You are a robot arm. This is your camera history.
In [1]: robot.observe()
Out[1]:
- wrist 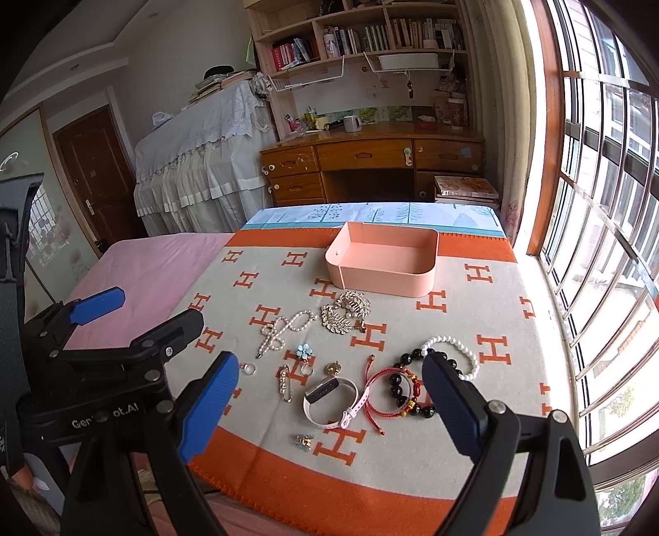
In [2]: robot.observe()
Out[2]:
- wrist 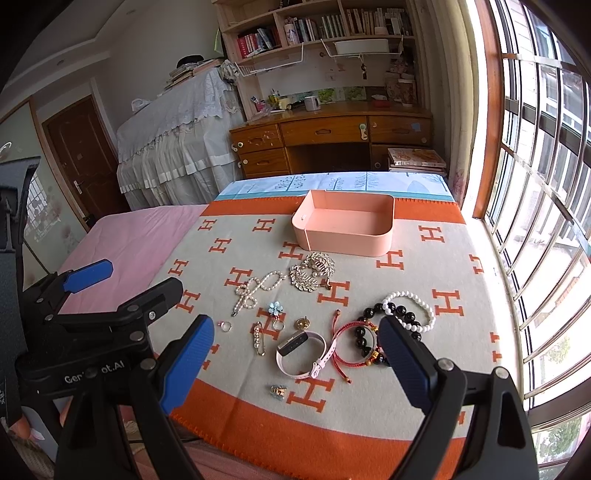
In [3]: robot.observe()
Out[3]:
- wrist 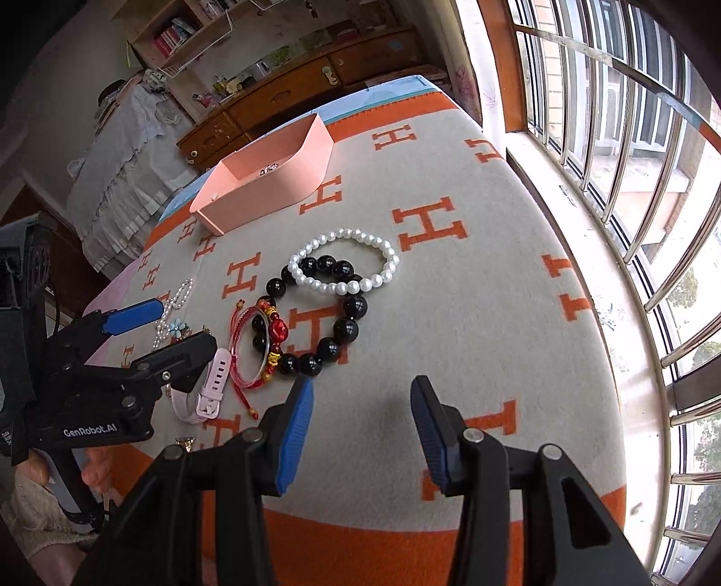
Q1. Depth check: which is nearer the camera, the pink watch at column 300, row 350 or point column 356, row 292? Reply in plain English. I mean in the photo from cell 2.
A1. Between the pink watch at column 300, row 350 and point column 356, row 292, the one that comes first in depth is the pink watch at column 300, row 350.

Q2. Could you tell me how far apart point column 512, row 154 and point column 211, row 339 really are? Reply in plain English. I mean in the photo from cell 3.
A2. Between point column 512, row 154 and point column 211, row 339, the distance is 903 millimeters.

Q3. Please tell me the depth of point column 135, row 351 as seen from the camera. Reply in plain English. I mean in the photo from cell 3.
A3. The camera's distance to point column 135, row 351 comes out to 289 millimeters.

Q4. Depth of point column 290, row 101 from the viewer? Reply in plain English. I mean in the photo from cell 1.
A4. The depth of point column 290, row 101 is 1388 millimeters.

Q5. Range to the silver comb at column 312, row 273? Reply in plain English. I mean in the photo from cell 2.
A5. Looking through the camera, the silver comb at column 312, row 273 is about 367 millimeters away.

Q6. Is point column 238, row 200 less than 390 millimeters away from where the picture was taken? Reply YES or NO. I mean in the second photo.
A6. NO.

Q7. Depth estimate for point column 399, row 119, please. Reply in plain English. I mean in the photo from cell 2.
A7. Point column 399, row 119 sits 900 millimeters from the camera.

